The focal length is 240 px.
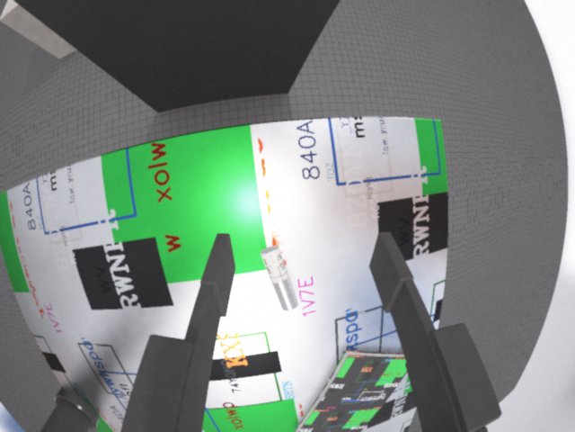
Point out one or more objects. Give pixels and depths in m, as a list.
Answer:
- battery (279,277): 0.220 m
- book (355,391): 0.273 m

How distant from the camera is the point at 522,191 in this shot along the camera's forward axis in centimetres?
153.4

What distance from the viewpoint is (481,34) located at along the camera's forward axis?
1251 mm

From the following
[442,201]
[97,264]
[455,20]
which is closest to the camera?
[97,264]

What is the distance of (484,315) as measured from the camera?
1.641 metres

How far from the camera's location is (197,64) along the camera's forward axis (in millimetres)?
643

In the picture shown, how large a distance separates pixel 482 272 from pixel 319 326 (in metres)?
2.069

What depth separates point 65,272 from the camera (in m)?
0.196

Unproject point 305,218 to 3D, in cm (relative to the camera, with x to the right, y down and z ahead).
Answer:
(1.8, 0.2, 23.5)

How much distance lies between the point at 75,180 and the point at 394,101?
1452 mm

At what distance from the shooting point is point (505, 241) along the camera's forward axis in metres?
1.551

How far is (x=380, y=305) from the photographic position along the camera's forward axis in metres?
0.267

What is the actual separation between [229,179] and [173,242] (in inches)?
3.23

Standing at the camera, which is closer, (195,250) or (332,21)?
(195,250)

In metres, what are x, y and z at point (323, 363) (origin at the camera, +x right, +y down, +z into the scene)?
(0.046, 0.186, 0.266)

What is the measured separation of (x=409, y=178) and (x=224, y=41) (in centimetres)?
62.2

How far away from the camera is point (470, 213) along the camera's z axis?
1407 mm

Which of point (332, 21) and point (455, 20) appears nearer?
point (332, 21)
